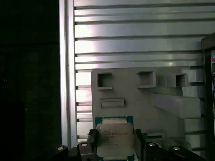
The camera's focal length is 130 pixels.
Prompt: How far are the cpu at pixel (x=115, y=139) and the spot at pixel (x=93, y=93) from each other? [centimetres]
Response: 17.6 cm

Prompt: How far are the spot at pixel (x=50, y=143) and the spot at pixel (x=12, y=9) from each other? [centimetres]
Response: 123.1 cm

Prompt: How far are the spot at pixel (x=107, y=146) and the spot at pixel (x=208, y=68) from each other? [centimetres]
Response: 30.0 cm

